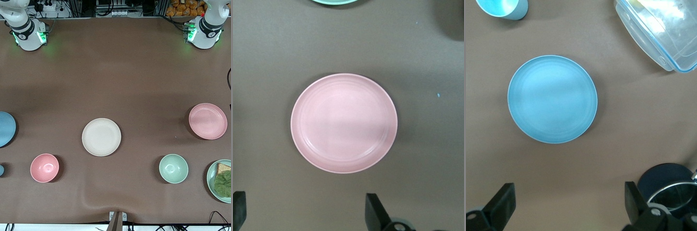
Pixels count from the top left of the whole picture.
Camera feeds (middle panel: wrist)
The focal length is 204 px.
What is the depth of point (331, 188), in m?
0.460
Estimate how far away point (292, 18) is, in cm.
34.5
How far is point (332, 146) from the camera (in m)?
0.419
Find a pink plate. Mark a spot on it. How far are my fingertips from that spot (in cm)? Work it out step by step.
Where the fingertips would meet: at (306, 204), depth ≈ 16.4 cm
Pink plate: at (343, 122), depth ≈ 40.2 cm
Ahead = object depth - fingertip depth = 40.2 - 16.4 = 23.8 cm
Right of the fingertips ≈ 5.9 cm
Down from the fingertips ≈ -7.1 cm
Total distance = √(ahead² + right² + down²) = √(23.8² + 5.9² + (-7.1)²) = 25.5 cm
